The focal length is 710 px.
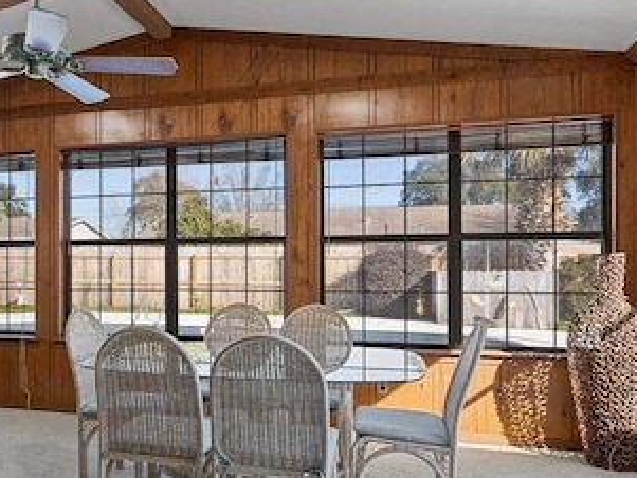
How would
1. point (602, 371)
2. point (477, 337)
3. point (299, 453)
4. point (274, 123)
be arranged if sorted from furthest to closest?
1. point (274, 123)
2. point (602, 371)
3. point (477, 337)
4. point (299, 453)

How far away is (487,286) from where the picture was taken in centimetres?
495

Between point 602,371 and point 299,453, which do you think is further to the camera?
point 602,371

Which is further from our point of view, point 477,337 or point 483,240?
point 483,240

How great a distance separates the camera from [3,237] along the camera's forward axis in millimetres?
5661

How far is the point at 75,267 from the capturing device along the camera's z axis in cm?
554

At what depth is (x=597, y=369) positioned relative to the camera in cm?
423

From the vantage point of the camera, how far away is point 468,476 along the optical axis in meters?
4.03

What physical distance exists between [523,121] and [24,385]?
4.18 meters

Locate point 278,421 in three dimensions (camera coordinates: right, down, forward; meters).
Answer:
(-0.16, 0.68, 2.61)

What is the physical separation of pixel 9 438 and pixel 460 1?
153 inches

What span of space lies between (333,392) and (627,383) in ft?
5.65

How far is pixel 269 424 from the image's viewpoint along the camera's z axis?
2617mm

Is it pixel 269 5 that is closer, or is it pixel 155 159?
pixel 269 5

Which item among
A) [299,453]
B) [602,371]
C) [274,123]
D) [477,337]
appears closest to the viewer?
[299,453]

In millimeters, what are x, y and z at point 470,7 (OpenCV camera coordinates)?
(823, -1293, 4200)

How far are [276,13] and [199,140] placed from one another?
3.71 ft

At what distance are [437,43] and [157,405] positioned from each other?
321 cm

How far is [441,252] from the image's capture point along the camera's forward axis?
16.4ft

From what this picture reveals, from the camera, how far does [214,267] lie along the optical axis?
5.33 m

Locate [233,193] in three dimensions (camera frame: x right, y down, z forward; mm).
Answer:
(-653, -340, 5316)

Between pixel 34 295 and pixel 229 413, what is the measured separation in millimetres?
3511

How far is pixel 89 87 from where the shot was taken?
369cm
